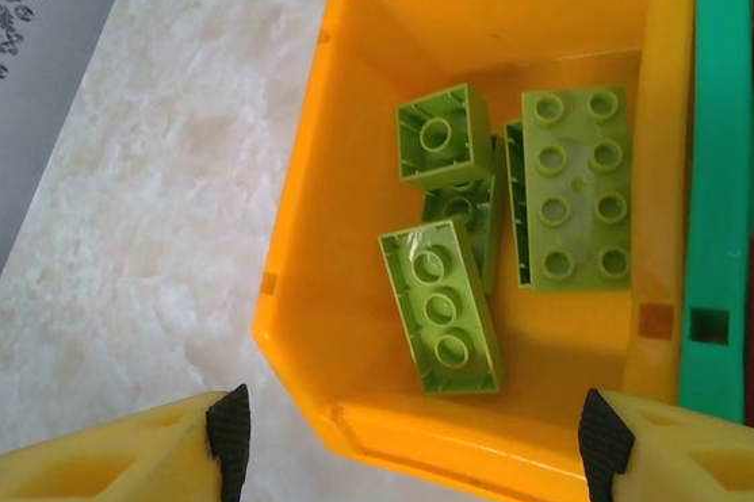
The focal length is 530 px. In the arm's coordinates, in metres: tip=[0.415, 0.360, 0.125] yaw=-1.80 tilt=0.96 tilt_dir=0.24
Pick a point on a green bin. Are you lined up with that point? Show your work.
Green bin: at (719, 157)
Where the gripper would land if lowered straight down: (559, 418)
Offset right in the picture ≈ 0.055 m
Offset up in the picture ≈ 0.050 m
Picture right, in the arm's axes = (cos(yaw), sin(yaw)) = (cos(-1.80), sin(-1.80)) = (-0.227, -0.974)
Picture up, in the arm's axes = (-sin(yaw), cos(yaw)) = (0.974, -0.227)
Move = offset right * picture right + offset up * picture up = 0.055 * (-0.227, -0.974) + 0.050 * (0.974, -0.227) = (0.036, -0.065) m
Target = tip + move = (0.415, 0.360) + (0.036, -0.065) = (0.451, 0.295) m
Distance to move = sqrt(0.036^2 + (-0.065)^2) = 0.074 m
Lined up (within 0.02 m)? 0.074 >= 0.02, so no
